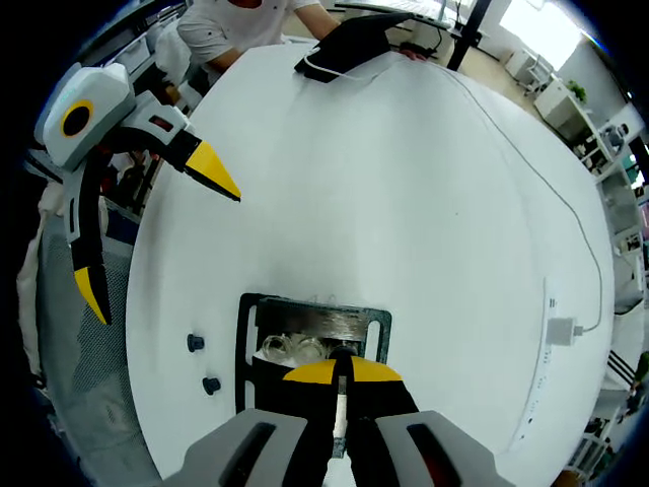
> Does pixel (428, 237) lie farther from the camera than pixel (392, 78)? Reply YES or NO.
NO
> Need depth of pixel (215, 210) from the camera. I need it in metres.
0.201 metres
> So how much further back is pixel (288, 172) than pixel (248, 376), then? I need it in metres.
0.046 metres
> From pixel (428, 237), how far is pixel (248, 376)? I need it in metres.
0.222 metres
> Please tell me the depth of pixel (222, 137) as seen from the camera. I need it in metres.
0.222 metres
